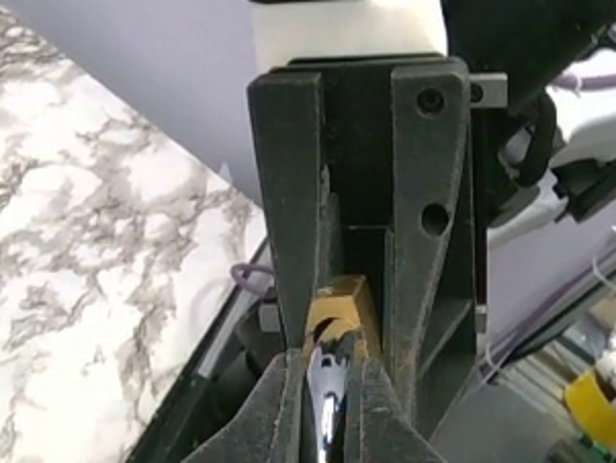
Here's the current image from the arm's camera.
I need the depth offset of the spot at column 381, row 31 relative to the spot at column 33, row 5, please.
I'd say -60.7 cm.
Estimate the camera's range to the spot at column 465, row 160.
I'd say 23.2 cm.
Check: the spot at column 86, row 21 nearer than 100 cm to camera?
Yep.
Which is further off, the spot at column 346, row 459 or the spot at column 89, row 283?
It would be the spot at column 89, row 283.
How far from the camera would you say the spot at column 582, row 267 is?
The depth is 82.7 cm.
